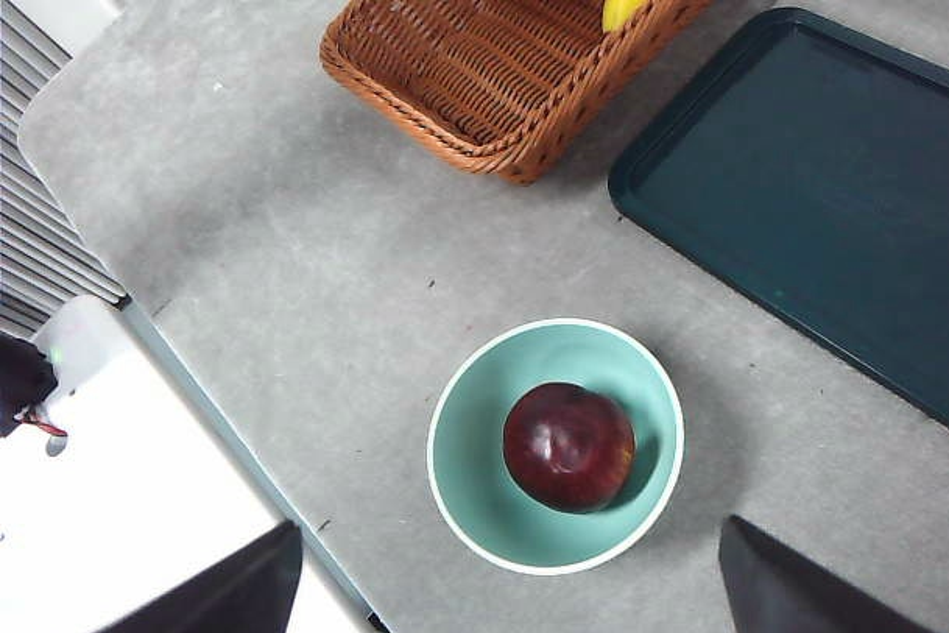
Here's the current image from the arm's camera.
Input: If the wicker basket at (493,81) were slid to the dark maroon plum, which way would it move in the image, down or up?
Output: Down.
Input: Distance check: which is farther from the gripper's fingertips, the teal bowl at (524,537) or the dark tray at (818,167)?
Output: The dark tray.
Input: Could you check whether the wicker basket at (493,81) is right or left of the gripper in this image?
Output: Left.
Input: If the goal is to move the gripper away from the dark maroon plum, is the correct sideways direction left or right?
Output: Left.
